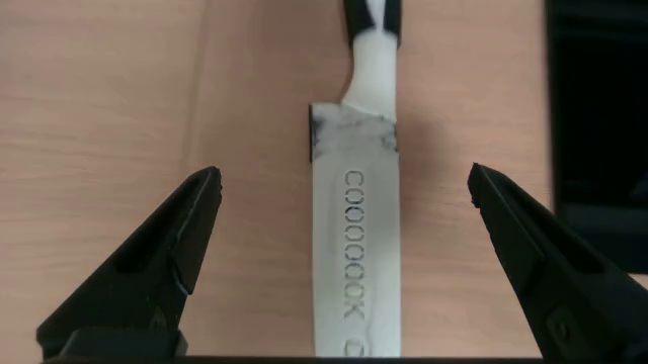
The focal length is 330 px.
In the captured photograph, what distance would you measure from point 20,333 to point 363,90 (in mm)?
239

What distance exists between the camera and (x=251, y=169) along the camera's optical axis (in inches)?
8.05

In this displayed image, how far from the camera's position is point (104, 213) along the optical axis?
195 millimetres

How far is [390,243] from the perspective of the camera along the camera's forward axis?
0.189 metres

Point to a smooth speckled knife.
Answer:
(353, 233)

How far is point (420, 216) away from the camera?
20.3 cm

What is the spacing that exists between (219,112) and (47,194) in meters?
0.112

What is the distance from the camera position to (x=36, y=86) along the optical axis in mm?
206

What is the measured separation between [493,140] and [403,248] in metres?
0.092

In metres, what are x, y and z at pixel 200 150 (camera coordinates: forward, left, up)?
(0.205, 0.075, 0.019)

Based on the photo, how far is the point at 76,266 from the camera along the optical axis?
0.189 meters

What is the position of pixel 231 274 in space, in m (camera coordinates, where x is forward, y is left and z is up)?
(0.193, 0.053, -0.054)

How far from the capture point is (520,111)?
0.692ft

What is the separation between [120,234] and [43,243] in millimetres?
44

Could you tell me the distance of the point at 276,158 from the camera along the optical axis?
0.206 metres
